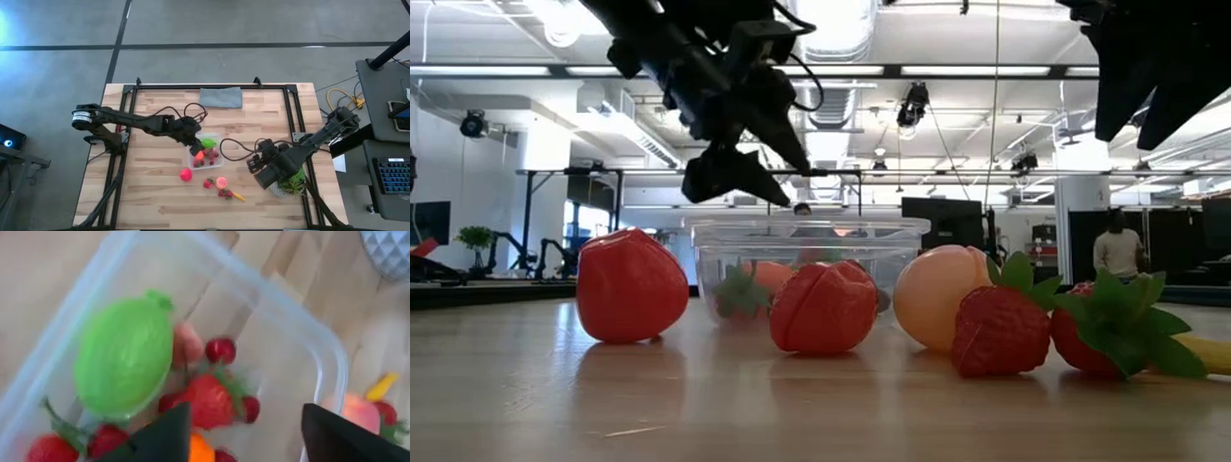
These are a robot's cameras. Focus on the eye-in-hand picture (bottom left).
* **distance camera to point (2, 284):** 18.0 cm
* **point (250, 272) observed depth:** 27.2 cm
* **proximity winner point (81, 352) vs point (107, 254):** point (81, 352)
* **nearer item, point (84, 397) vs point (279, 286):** point (84, 397)
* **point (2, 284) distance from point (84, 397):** 8.6 cm
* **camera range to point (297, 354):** 28.1 cm
